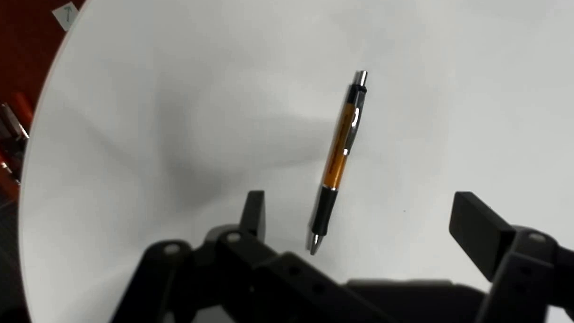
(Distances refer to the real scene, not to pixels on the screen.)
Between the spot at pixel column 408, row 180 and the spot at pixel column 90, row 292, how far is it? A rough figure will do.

It's about 10in.

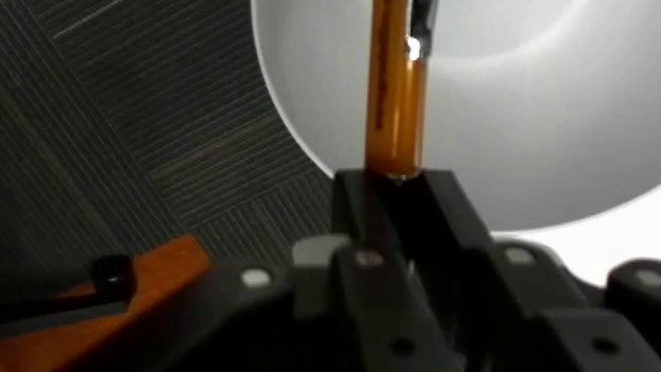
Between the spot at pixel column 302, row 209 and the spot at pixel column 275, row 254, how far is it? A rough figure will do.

It's about 3in.

